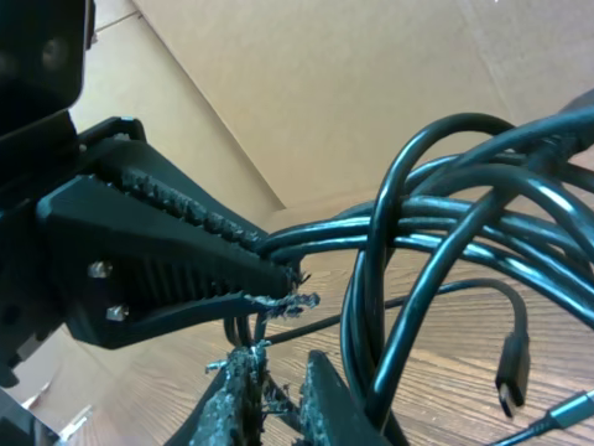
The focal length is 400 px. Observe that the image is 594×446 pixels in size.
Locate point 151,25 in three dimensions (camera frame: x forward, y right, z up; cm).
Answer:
(99.7, -36.7, 49.8)

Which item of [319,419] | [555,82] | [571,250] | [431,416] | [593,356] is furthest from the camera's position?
[555,82]

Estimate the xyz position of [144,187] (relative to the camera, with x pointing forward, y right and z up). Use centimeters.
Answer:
(13.5, -5.2, 1.2)

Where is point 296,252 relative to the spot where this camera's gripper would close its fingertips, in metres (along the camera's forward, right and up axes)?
(0.030, 0.002, 0.025)

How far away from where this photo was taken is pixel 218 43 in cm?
87.6

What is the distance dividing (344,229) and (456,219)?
0.030 meters

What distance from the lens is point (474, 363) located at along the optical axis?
38.3 centimetres

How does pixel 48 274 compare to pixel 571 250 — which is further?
pixel 48 274

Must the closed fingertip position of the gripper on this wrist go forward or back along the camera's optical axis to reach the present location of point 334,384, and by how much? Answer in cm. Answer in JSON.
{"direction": "back", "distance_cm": 2.2}

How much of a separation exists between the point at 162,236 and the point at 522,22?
1.870 ft

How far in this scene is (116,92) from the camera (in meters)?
0.960

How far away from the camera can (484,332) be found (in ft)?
1.322

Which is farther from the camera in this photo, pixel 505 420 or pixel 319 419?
pixel 505 420

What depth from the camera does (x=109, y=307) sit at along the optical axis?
0.139 m

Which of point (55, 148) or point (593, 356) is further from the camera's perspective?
point (593, 356)

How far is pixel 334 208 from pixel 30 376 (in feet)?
2.342

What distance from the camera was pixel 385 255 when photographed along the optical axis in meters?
0.104

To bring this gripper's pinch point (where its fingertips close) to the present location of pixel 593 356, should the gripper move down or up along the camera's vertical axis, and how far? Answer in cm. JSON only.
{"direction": "down", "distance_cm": 7.1}

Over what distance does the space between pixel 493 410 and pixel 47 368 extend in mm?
828

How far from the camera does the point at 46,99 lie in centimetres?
11.8

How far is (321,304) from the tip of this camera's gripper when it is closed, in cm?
54.6

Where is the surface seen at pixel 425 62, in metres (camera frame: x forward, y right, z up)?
(0.621, 0.197, 0.247)

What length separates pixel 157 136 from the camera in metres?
1.008

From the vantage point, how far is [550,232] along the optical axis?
0.090 m

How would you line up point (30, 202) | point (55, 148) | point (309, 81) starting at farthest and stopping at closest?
point (309, 81), point (55, 148), point (30, 202)

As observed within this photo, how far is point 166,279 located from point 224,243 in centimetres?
2.7

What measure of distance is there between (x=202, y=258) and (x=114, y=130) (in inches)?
3.17
